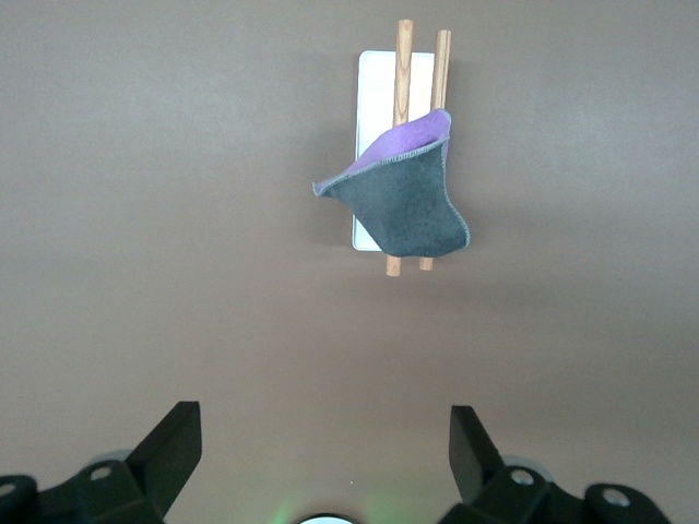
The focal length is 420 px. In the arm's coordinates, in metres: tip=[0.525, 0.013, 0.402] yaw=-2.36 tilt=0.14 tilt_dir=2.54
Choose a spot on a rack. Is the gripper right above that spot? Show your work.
Rack: pixel (375, 82)
Spot straight below the gripper: (336, 246)
Offset right in the picture ≈ 0.052 m
Offset up in the picture ≈ 0.200 m
Picture right, in the arm's axes = (cos(yaw), sin(yaw)) = (cos(-2.36), sin(-2.36)) = (-0.710, -0.704)
Picture up, in the arm's axes = (-sin(yaw), cos(yaw)) = (0.704, -0.710)
Move = offset right × picture right + offset up × picture up = 0.052 × (-0.710, -0.704) + 0.200 × (0.704, -0.710) = (0.104, -0.179) m
Goal = tip + move = (0.525, 0.013) + (0.104, -0.179) = (0.629, -0.166) m
Distance to move = √(0.104² + (-0.179)²) = 0.207 m
Lined up (within 0.02 m)? 0.207 ≥ 0.02, so no
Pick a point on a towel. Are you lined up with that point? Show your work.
Towel: pixel (410, 202)
Spot straight below the gripper: (336, 246)
Offset right in the picture ≈ 0.075 m
Offset up in the picture ≈ 0.065 m
Picture right, in the arm's axes = (cos(yaw), sin(yaw)) = (cos(-2.36), sin(-2.36)) = (-0.710, -0.704)
Picture up, in the arm's axes = (-sin(yaw), cos(yaw)) = (0.704, -0.710)
Move = offset right × picture right + offset up × picture up = 0.075 × (-0.710, -0.704) + 0.065 × (0.704, -0.710) = (-0.007, -0.099) m
Goal = tip + move = (0.525, 0.013) + (-0.007, -0.099) = (0.518, -0.086) m
Distance to move = √((-0.007)² + (-0.099)²) = 0.099 m
Lined up (within 0.02 m)? 0.099 ≥ 0.02, so no
